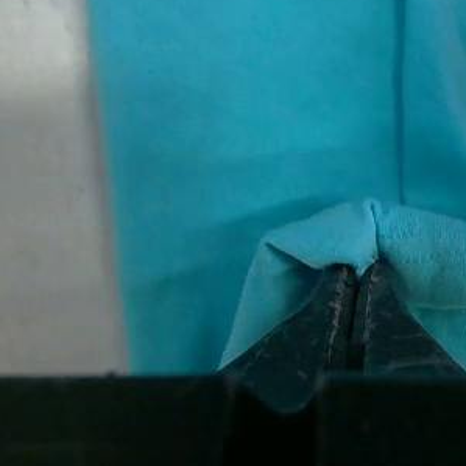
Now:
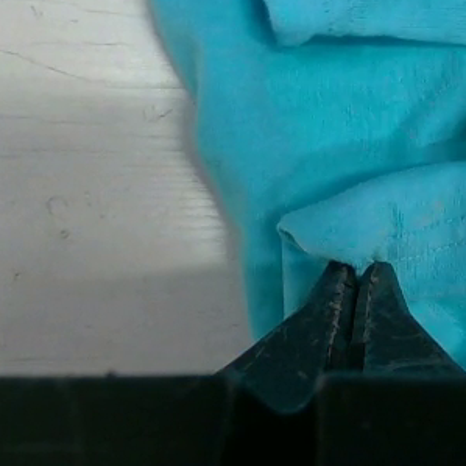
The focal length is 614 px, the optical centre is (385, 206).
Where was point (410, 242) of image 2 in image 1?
moved
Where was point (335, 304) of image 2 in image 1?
on the gripper
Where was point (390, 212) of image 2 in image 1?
moved
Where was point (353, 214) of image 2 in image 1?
moved
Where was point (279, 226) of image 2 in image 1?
moved
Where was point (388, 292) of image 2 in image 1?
on the gripper
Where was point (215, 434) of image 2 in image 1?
on the gripper
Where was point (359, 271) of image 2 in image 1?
on the gripper
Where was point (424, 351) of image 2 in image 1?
on the gripper
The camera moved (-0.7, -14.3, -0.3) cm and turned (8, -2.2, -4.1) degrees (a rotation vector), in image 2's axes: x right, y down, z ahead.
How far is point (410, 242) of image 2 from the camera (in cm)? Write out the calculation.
Match in image 1: it moved, so can't triangulate
Depth by eye ≈ 15.2 cm
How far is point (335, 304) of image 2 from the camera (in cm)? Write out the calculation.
Match in image 1: it moves with the camera, so can't triangulate
Depth by eye ≈ 11.2 cm
